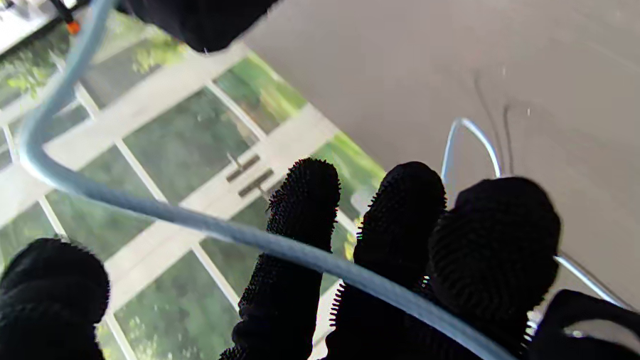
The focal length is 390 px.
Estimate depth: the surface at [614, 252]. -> Roughly 279 millimetres.
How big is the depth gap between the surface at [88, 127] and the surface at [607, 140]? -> The surface at [88, 127] is 573 millimetres farther back.
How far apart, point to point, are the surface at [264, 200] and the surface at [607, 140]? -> roughly 480 millimetres
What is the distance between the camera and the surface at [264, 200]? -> About 629 millimetres.
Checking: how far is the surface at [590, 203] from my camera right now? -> That's 270 millimetres.
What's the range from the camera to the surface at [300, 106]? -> The camera is 691 millimetres from the surface at [300, 106].
